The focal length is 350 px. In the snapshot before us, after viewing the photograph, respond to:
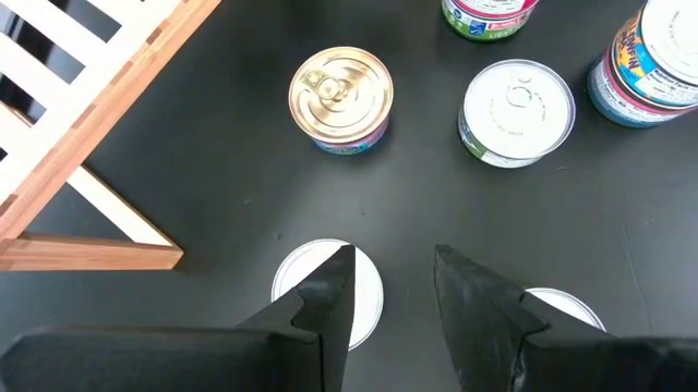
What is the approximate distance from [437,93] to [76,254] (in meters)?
0.301

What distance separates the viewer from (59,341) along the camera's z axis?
3.4cm

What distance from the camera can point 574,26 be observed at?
0.327 meters

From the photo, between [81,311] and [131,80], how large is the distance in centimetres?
25.4

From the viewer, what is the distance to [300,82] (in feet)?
0.948

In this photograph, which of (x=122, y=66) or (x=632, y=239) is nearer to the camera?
(x=122, y=66)

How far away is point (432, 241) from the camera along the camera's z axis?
0.301 m

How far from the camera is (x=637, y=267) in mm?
284

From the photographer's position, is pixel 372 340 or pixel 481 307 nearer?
pixel 481 307

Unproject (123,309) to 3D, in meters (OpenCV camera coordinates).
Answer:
(-0.204, 0.099, 0.312)

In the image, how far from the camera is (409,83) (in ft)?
1.082

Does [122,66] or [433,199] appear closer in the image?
[122,66]

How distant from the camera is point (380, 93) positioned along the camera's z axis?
0.284 metres

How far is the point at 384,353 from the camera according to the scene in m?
0.288

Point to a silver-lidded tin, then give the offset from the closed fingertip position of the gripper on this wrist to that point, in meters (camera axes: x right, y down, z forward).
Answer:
(368, 295), offset (0.002, 0.054, 0.155)

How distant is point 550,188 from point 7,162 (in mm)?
355

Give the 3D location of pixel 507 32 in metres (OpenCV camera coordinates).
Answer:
(0.141, -0.151, 0.318)

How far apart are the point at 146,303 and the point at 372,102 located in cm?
26.3
